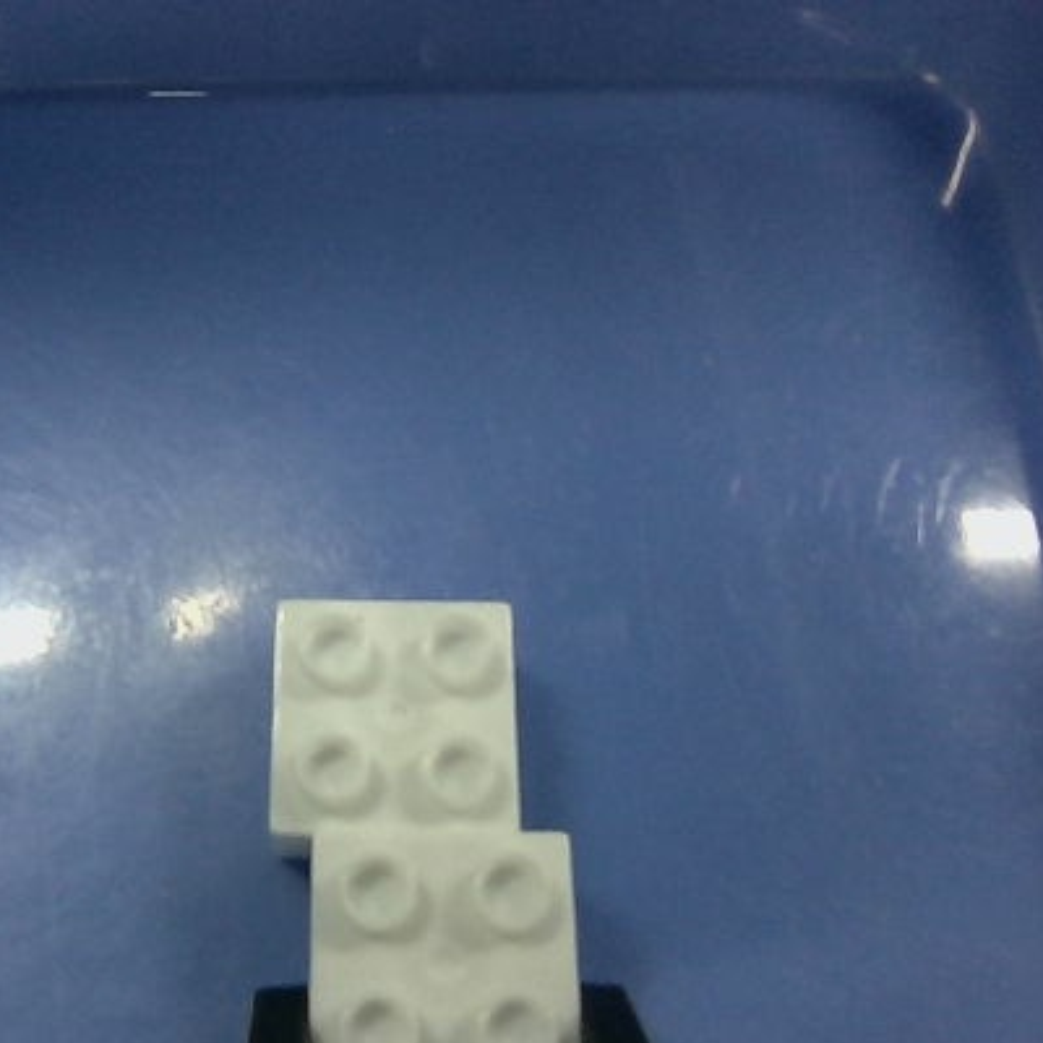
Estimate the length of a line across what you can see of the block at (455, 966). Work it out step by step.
True span: about 3.1 cm
Edges: (311, 966), (574, 966)
Apparent span = 574 - 311 = 263 px
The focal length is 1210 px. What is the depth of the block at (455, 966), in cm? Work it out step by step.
Depth = focal length * true span / apparent span = 1210 * 3.1 / 263 = 14.3 cm
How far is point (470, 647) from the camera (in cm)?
15.9
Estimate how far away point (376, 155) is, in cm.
21.4
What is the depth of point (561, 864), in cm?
14.7
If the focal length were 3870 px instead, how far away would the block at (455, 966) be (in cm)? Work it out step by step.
Depth = focal length * true span / apparent span = 3870 * 3.1 / 263 = 45.6 cm
